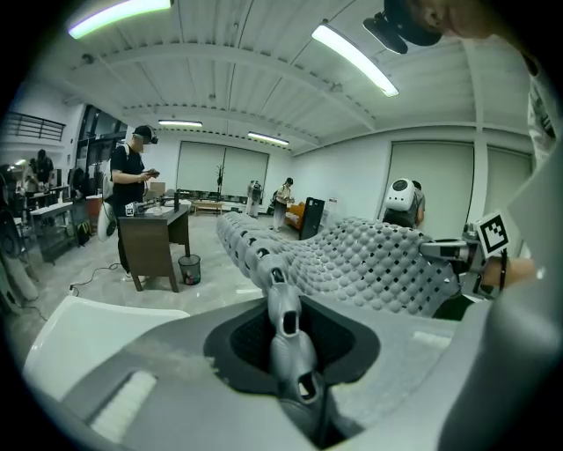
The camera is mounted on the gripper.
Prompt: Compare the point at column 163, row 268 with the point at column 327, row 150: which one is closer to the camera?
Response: The point at column 163, row 268.

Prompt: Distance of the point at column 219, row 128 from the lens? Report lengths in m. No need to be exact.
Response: 3.2 metres.

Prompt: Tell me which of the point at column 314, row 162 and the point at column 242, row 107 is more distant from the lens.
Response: The point at column 314, row 162.

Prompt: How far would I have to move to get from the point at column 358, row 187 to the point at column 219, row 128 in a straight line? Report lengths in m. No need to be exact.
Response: 4.2 metres.

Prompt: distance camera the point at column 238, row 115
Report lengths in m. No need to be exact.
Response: 2.4 metres.

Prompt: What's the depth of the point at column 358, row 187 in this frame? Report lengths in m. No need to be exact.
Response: 2.4 metres.

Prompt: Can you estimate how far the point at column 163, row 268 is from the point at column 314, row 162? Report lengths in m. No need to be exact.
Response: 4.1 metres.

